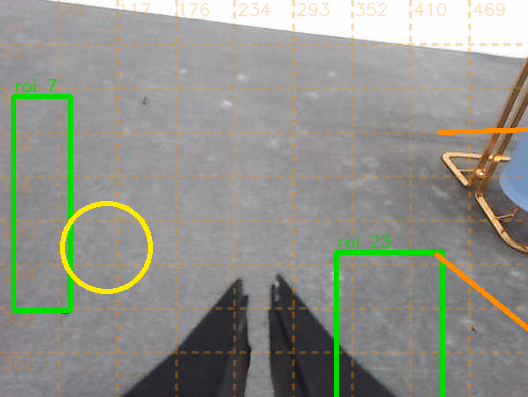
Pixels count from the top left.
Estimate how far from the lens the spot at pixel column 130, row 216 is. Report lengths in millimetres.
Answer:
approximately 315 mm
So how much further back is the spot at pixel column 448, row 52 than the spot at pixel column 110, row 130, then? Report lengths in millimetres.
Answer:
approximately 326 mm
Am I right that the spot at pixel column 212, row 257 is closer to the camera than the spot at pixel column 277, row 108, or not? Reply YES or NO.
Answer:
YES
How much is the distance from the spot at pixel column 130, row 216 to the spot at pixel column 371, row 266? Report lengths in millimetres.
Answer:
approximately 158 mm
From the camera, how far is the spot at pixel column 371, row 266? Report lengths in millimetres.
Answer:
approximately 310 mm
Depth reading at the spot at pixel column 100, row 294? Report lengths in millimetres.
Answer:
approximately 260 mm
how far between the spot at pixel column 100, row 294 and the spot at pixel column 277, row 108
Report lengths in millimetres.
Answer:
approximately 280 mm
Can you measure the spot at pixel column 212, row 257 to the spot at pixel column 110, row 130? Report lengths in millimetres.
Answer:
approximately 169 mm
